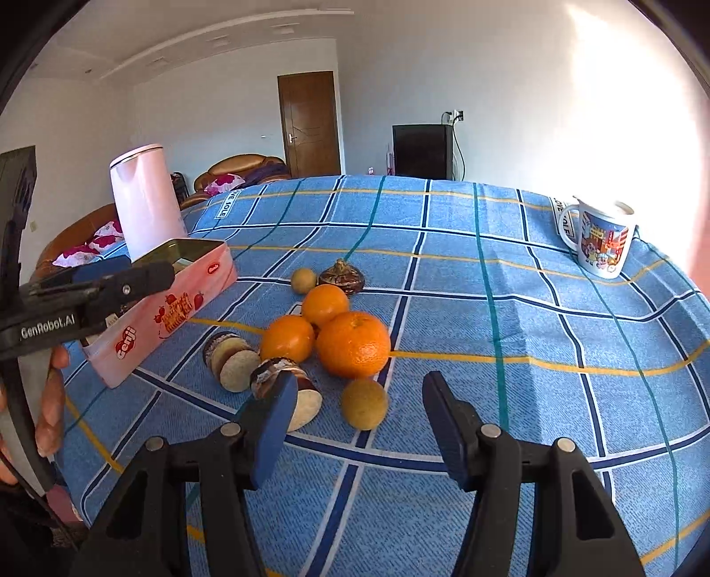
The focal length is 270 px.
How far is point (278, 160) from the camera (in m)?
3.405
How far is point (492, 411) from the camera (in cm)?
13.8
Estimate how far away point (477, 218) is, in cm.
36.3
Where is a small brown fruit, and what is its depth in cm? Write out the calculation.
Pixel: (364, 403)
Endpoints: (340, 404), (388, 404)
Size in pixels = 388 − 340 = 48 px
Physical size ≈ 2.6 cm
Depth = focal length × physical size ÷ size in pixels = 270 × 2.6 ÷ 48 = 14.6 cm
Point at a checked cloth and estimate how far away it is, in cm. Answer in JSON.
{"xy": [510, 311], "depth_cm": 20.9}
